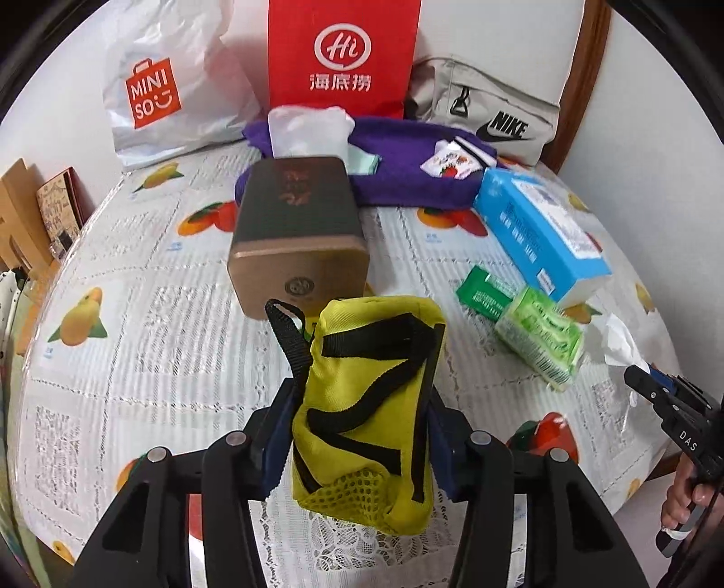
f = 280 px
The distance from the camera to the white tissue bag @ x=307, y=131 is 25.8cm.
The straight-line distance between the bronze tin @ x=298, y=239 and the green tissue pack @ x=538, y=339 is 16.7cm.
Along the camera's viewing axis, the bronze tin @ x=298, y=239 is 14.3cm out.
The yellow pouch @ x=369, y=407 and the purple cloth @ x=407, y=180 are 22.4cm apart.
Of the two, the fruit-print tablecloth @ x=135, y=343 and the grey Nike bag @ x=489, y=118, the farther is the grey Nike bag.
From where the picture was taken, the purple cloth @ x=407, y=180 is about 24.7cm away.
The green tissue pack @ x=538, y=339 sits 16.1cm from the camera.
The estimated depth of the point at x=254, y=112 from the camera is 34.2cm.
